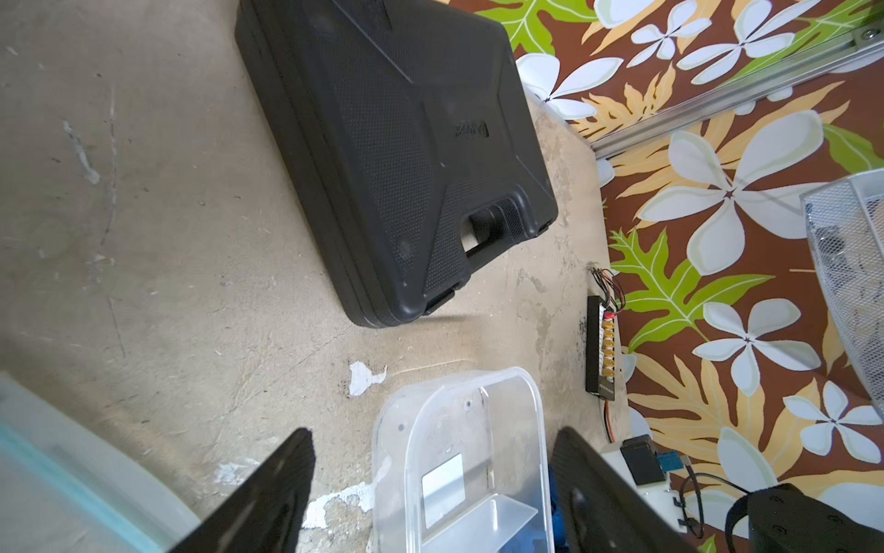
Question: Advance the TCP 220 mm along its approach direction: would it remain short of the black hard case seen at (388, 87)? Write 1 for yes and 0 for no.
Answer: 0

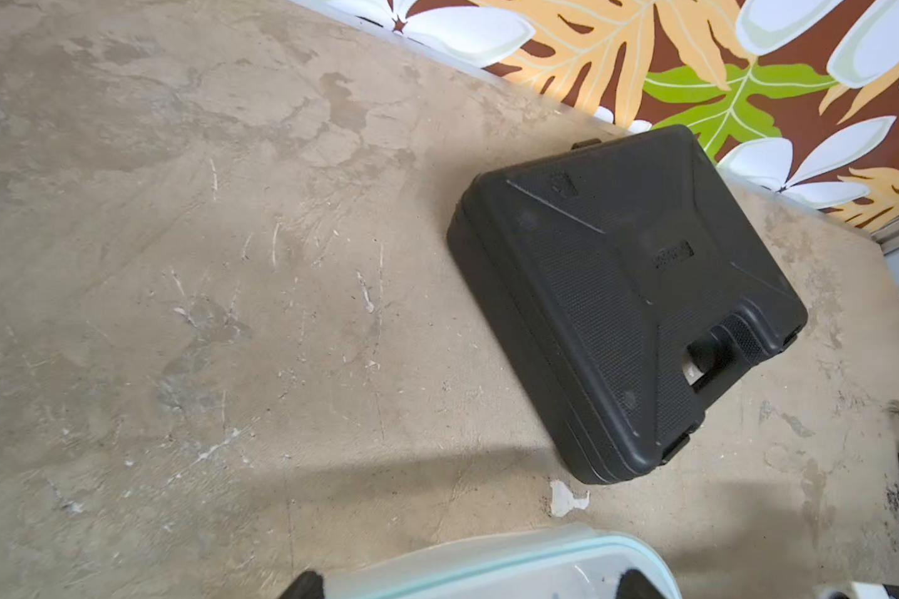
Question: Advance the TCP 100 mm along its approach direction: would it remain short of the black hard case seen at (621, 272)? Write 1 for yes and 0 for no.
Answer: 1

